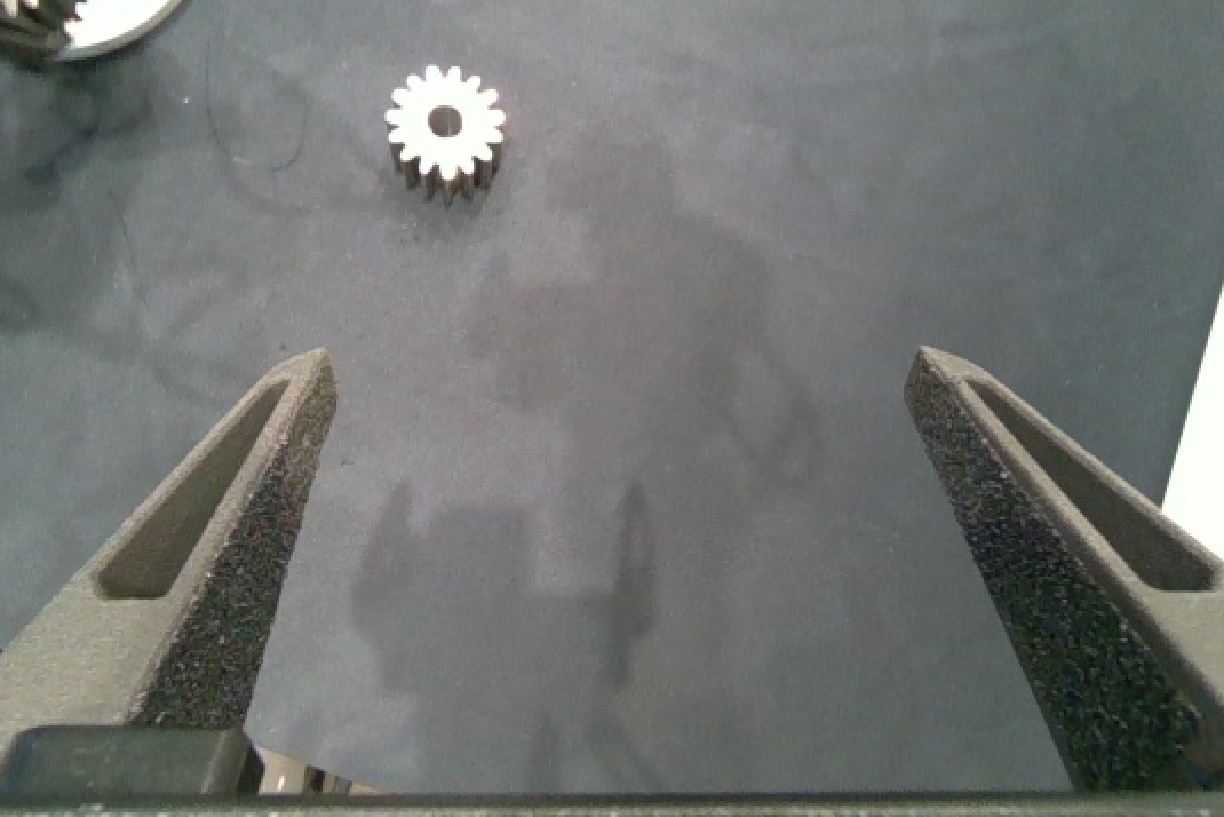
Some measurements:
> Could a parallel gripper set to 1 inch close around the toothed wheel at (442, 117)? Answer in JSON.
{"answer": false}
